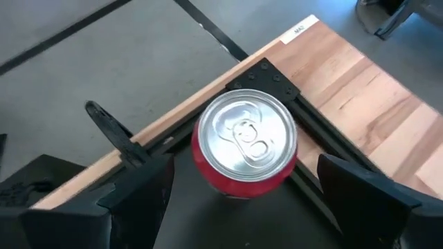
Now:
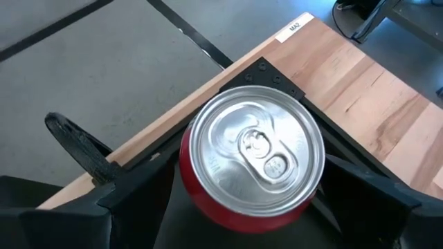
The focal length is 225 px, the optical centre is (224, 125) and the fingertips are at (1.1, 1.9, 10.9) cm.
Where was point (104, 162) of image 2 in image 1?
[129, 142]
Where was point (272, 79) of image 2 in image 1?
[272, 77]
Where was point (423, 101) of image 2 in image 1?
[415, 101]
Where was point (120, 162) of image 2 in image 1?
[141, 143]
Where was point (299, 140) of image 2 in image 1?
[279, 131]
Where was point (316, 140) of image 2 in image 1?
[292, 131]
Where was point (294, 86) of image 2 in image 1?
[291, 84]
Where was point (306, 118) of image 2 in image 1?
[286, 116]
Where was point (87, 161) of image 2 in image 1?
[117, 140]
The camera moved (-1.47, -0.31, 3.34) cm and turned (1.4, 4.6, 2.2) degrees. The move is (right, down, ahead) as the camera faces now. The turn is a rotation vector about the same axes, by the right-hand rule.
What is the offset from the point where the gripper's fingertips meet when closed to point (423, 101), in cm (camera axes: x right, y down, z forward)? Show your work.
In image 1: (415, 101)
Lens distortion: small
Corrected for the turn = (415, 101) rotated by (-1.4, -4.6, -2.2) degrees = (385, 101)
Parallax in x = 385 - 423 = -38 px
Pixels from centre = 385 - 224 = 161 px
Depth = (focal length * move right - pixels from centre * move ahead) / parallax = (225 * (-1.47) - 161 * 3.34) / (-38) = (-330.75 - 537.74) / (-38) = -868.49 / (-38) = 22.9 cm
Right of the camera: about 20.5 cm
Down from the camera: about -2.5 cm
Offset = (right, down, depth) - fingertips = (20.5, -2.5, 22.9) - (1.1, 1.9, 10.9) = (19.4, -4.4, 12.0) cm
Between the fingers? no
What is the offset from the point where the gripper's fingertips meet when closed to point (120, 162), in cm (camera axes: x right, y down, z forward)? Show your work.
In image 1: (141, 143)
Lens distortion: small
Corrected for the turn = (141, 143) rotated by (-1.4, -4.6, -2.2) degrees = (120, 153)
Parallax in y = 153 - 162 = -9 px, too small to triangulate
Depth: about 19.3 cm
Right of the camera = (x - centre x) * depth / focal length = (120 - 224) * 19.3 / 225 = -8.9 cm
Down from the camera = (y - centre y) * depth / focal length = (162 - 125) * 19.3 / 225 = 3.2 cm
Offset = (right, down, depth) - fingertips = (-8.9, 3.2, 19.3) - (1.1, 1.9, 10.9) = (-10.0, 1.3, 8.4) cm
Between the fingers? no
